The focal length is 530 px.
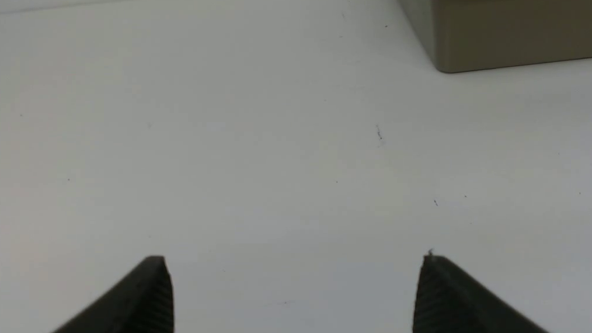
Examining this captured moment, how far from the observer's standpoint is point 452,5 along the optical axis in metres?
0.35

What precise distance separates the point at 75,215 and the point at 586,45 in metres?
0.38

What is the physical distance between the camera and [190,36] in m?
0.49

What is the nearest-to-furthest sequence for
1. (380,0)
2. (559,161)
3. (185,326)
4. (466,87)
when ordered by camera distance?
(185,326), (559,161), (466,87), (380,0)

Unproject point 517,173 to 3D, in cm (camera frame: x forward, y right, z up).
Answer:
(33.1, 13.7, -0.4)

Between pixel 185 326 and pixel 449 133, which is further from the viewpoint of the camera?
pixel 449 133

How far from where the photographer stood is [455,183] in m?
0.33

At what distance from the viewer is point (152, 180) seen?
0.35 m

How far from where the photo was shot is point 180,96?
1.363 feet

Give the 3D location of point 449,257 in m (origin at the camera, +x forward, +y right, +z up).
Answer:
(0.288, 0.083, -0.049)

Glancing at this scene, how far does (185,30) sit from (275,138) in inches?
7.37

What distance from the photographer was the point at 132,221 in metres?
0.32

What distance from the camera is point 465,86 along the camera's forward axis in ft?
1.32

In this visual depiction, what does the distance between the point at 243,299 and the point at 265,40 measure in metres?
0.27

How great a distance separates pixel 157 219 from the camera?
321 millimetres

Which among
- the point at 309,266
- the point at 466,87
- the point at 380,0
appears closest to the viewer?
the point at 309,266

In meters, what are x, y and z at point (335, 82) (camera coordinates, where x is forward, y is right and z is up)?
(0.416, 0.031, 0.066)

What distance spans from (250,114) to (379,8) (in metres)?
0.19

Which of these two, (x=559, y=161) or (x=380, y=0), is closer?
(x=559, y=161)

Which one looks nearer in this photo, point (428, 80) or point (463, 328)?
point (463, 328)

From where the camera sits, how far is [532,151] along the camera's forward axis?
345 millimetres

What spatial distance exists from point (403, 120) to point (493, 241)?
0.378 feet

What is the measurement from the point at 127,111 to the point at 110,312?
0.34 meters
